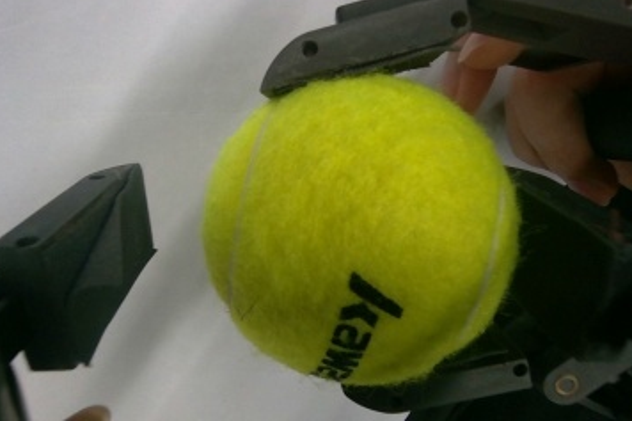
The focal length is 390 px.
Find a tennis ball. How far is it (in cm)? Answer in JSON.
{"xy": [361, 222], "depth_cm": 6.1}
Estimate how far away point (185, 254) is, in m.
0.150
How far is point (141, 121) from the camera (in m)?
0.136
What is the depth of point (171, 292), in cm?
15.1
